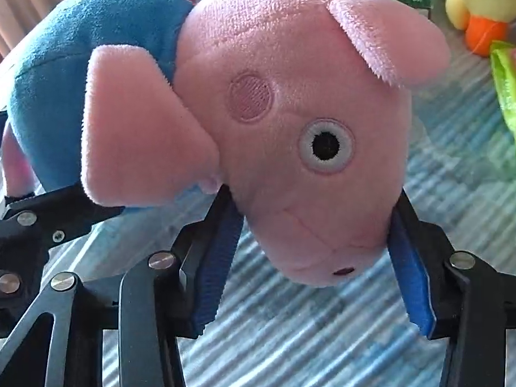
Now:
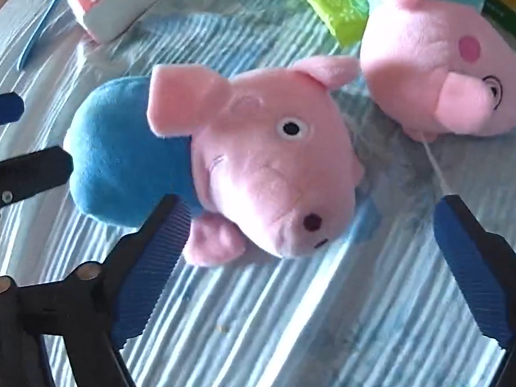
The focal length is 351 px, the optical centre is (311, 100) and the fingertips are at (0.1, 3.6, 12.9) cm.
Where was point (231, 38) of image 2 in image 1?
[405, 186]
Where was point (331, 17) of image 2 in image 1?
out of view
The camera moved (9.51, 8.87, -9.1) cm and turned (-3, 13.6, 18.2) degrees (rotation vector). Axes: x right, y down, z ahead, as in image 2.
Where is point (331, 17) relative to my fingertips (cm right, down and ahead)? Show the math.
In image 1: out of view, so can't triangulate
Depth by eye ≈ 26.7 cm
Right of the camera ≈ 1.5 cm
Down from the camera ≈ -6.5 cm
Offset = (right, down, depth) - fingertips = (1.5, -6.5, 26.7) - (0.1, 3.6, 12.9) = (1.4, -10.1, 13.8) cm
Between the fingers? no
